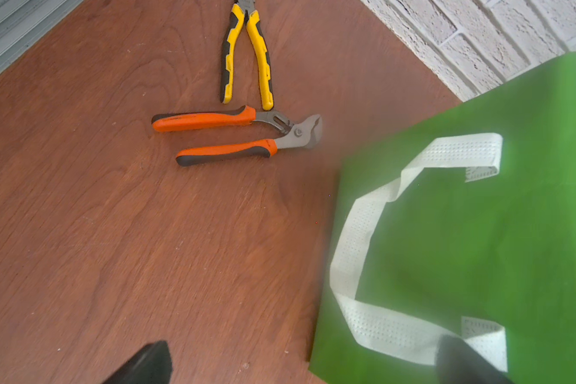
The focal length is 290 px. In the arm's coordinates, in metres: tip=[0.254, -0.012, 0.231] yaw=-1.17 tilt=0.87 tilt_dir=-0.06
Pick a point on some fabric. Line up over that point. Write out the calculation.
Fabric: pixel (548, 249)
Spot straight below the gripper: (200, 303)
Gap right in the image ≈ 0.146 m
Gap up in the image ≈ 0.035 m
Image right, in the arm's axes = (cos(yaw), sin(yaw)) = (cos(-1.17), sin(-1.17)) = (0.390, -0.921)
Image up, in the arm's axes = (-sin(yaw), cos(yaw)) = (0.921, 0.390)
Move = gap right × image right + gap up × image up = 0.146 × (0.390, -0.921) + 0.035 × (0.921, 0.390) = (0.089, -0.121) m
Goal = tip + move = (0.254, -0.012) + (0.089, -0.121) = (0.343, -0.133) m
Distance to move = √(0.089² + (-0.121)²) = 0.150 m
Lined up already (within 0.02 m)? 0.150 ≥ 0.02, so no
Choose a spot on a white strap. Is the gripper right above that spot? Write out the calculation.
White strap: pixel (388, 331)
Spot straight below the gripper: (200, 303)
Gap right in the image ≈ 0.084 m
Gap up in the image ≈ -0.009 m
Image right, in the arm's axes = (cos(yaw), sin(yaw)) = (cos(-1.17), sin(-1.17)) = (0.390, -0.921)
Image up, in the arm's axes = (-sin(yaw), cos(yaw)) = (0.921, 0.390)
Move = gap right × image right + gap up × image up = 0.084 × (0.390, -0.921) + (-0.009) × (0.921, 0.390) = (0.024, -0.081) m
Goal = tip + move = (0.254, -0.012) + (0.024, -0.081) = (0.278, -0.093) m
Distance to move = √(0.024² + (-0.081)²) = 0.084 m
Lined up (within 0.02 m)? 0.084 ≥ 0.02, so no
